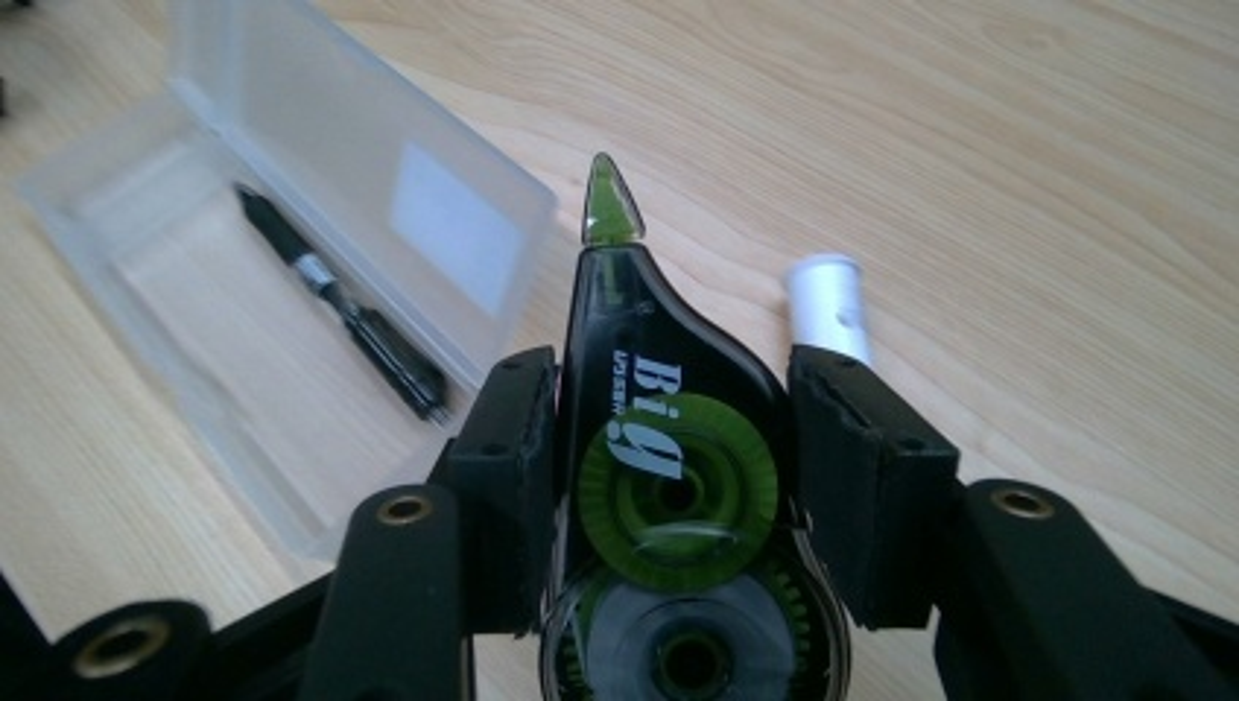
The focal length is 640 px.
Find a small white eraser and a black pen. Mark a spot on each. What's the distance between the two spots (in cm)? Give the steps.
Small white eraser: at (822, 278), depth: about 20.6 cm
Black pen: at (410, 372), depth: about 22.1 cm
Difference in the image plane: about 14.2 cm
Depth difference = 22.1 - 20.6 = 1.5 cm
Total distance = sqrt(difference in the image plane^2 + depth difference^2) = sqrt(14.2^2 + 1.5^2) = 14.3 cm
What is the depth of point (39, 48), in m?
0.313
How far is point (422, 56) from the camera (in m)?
0.296
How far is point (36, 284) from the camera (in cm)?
25.3
